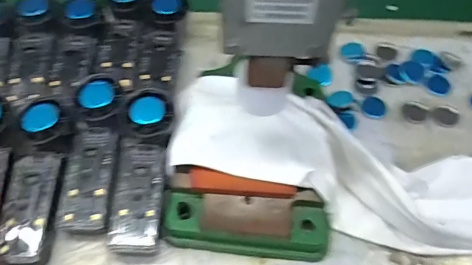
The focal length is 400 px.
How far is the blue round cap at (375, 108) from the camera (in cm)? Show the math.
Opposite edges: (360, 107), (386, 107)
Actual size ≈ 3.0 cm
Apparent size = 386 - 360 = 26 px
Distance from the camera = focal length · actual size / apparent size = 400 · 3.0 / 26 = 46.2 cm
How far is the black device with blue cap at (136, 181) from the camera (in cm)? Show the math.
Opposite edges: (150, 88), (131, 253)
Actual size ≈ 16.0 cm
Apparent size = √((150 - 131)² + (253 - 88)²) = 166 px
Distance from the camera = focal length · actual size / apparent size = 400 · 16.0 / 166 = 38.6 cm
